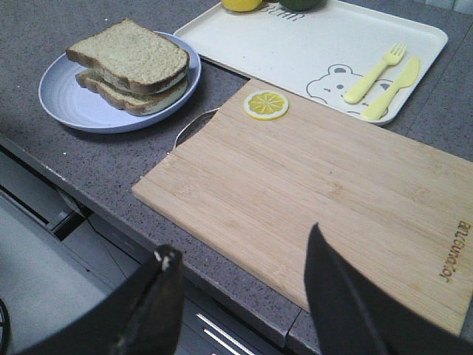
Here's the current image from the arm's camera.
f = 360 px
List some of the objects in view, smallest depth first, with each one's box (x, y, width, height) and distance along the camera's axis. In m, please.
wooden cutting board: [133, 80, 340, 254], 0.366 m
lemon slice: [244, 90, 45, 31], 0.474 m
bread sandwich: [66, 18, 124, 97], 0.475 m
light blue plate: [38, 33, 163, 101], 0.514 m
yellow plastic knife: [361, 57, 59, 64], 0.516 m
yellow plastic fork: [344, 44, 62, 60], 0.549 m
white tray: [174, 0, 274, 125], 0.571 m

